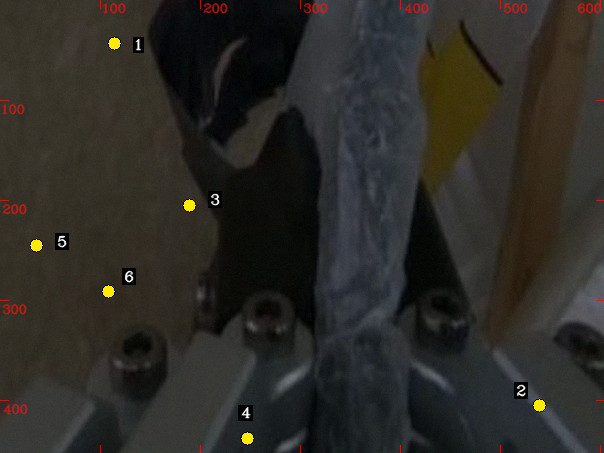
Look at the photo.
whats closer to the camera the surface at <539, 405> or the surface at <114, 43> The surface at <539, 405>
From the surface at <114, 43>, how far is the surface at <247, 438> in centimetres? 42.9cm
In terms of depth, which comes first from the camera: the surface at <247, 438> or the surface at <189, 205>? The surface at <247, 438>
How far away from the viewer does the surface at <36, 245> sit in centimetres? 42.4cm
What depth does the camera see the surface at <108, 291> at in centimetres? 42.5cm
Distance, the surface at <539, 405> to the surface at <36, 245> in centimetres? 40.0cm
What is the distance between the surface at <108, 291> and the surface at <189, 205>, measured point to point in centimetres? 7.0cm
